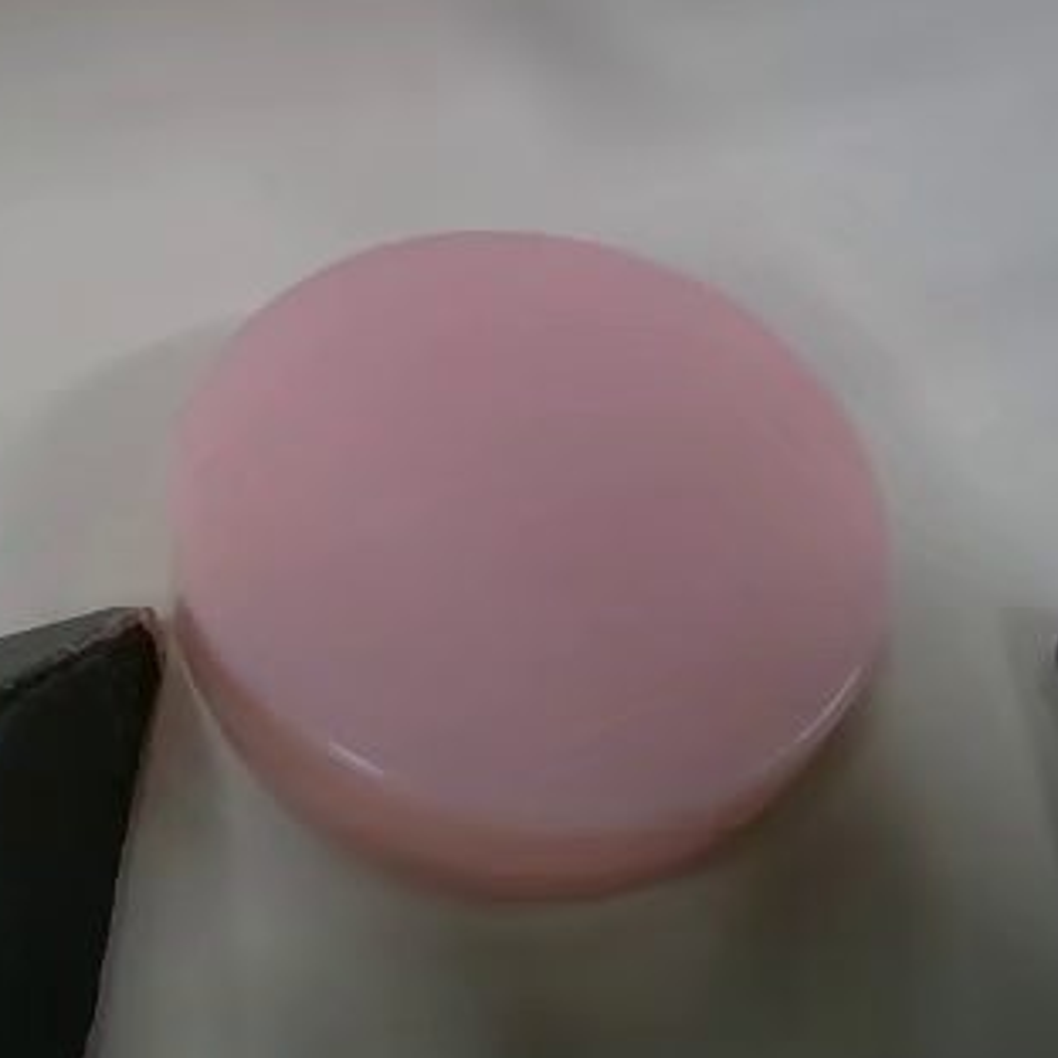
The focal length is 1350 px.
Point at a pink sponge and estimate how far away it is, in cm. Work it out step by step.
Pixel: (534, 540)
Edge pixels: (174, 566), (886, 566)
Size in pixels = 886 - 174 = 712 px
True size ≈ 5.1 cm
Distance from the camera = focal length × true size / size in pixels = 1350 × 5.1 / 712 = 9.7 cm
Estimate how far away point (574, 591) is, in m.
0.091
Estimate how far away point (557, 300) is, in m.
0.108
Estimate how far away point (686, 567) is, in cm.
9.4
